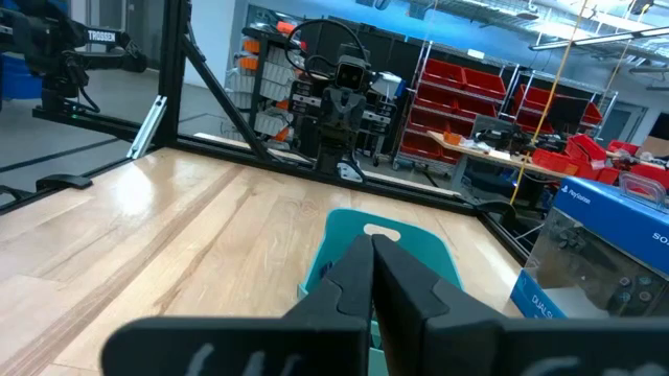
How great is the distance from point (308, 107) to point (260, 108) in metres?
2.303

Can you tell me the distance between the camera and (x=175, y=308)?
0.307m

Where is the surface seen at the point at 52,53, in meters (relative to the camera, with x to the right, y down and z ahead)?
(-0.557, -0.270, 0.663)

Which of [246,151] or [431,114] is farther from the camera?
[431,114]

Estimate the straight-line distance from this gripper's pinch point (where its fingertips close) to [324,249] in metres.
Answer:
0.290

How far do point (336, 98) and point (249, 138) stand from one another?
268mm

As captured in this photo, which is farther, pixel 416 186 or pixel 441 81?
pixel 441 81

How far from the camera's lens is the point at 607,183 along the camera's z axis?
249.3cm

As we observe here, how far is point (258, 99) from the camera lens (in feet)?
8.771

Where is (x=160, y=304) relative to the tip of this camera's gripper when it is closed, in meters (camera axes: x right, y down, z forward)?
(-0.170, 0.086, 0.199)

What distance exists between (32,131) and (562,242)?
3889 mm

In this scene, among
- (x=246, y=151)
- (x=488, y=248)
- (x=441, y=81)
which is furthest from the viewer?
(x=441, y=81)

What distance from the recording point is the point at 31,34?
627 millimetres

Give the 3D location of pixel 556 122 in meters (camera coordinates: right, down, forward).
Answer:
(2.343, -0.720, 3.574)

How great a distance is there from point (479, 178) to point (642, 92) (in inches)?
137.85

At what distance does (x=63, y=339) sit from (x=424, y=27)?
5.087 m

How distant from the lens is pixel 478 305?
62 mm

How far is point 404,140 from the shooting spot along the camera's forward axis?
4.514 m

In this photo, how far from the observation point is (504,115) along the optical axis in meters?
4.035

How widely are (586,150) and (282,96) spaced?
233.8 cm

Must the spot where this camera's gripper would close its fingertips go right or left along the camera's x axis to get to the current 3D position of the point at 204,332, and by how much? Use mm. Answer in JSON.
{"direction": "left", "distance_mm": 24}

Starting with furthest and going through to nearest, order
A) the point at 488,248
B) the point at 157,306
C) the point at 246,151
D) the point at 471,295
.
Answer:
1. the point at 246,151
2. the point at 488,248
3. the point at 471,295
4. the point at 157,306

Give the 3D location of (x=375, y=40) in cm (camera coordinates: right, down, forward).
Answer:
(50.1, -187.3, 422.0)

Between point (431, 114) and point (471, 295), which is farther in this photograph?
point (431, 114)

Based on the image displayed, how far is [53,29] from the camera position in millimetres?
646

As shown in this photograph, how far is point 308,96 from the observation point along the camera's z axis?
0.579 meters

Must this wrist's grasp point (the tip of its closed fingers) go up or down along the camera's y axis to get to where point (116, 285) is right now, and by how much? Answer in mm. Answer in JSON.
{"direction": "down", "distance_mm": 71}
